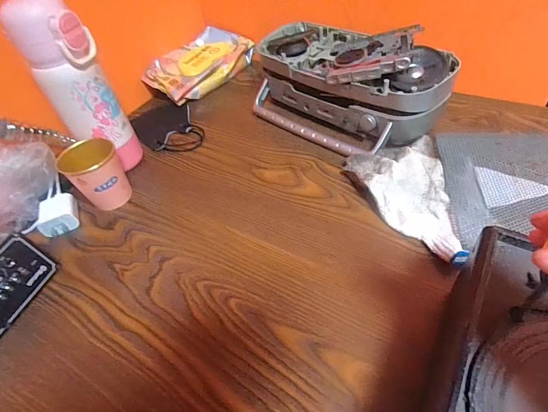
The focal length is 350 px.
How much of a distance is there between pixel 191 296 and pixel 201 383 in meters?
0.085

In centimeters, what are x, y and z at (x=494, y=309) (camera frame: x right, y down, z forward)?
(13.7, 6.4, 21.5)

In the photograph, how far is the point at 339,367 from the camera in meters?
0.292

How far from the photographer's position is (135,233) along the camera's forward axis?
0.418 meters

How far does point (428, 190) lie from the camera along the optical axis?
0.384 metres

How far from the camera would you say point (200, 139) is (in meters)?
0.521

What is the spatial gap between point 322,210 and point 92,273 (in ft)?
0.870

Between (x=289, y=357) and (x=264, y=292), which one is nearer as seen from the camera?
(x=289, y=357)

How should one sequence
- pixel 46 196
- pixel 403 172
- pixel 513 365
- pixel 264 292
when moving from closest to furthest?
pixel 513 365 → pixel 264 292 → pixel 403 172 → pixel 46 196

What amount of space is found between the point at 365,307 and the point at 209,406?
158 millimetres

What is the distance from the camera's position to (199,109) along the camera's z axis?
584 millimetres

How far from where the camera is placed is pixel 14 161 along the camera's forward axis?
43.3 centimetres

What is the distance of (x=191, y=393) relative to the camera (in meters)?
0.286

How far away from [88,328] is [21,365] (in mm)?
65

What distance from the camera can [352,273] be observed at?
34.7 centimetres

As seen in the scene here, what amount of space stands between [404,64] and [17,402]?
0.501 meters

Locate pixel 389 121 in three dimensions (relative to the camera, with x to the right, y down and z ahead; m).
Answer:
(0.142, -0.104, 0.428)

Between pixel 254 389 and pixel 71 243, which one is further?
pixel 71 243

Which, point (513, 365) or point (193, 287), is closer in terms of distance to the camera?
point (513, 365)

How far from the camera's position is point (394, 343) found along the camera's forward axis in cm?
29.9

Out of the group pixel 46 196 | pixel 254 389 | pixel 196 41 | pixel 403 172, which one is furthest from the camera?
pixel 196 41

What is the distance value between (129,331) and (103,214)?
17.2cm

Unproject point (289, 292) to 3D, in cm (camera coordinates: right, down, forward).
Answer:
(1.5, 8.5, 34.2)
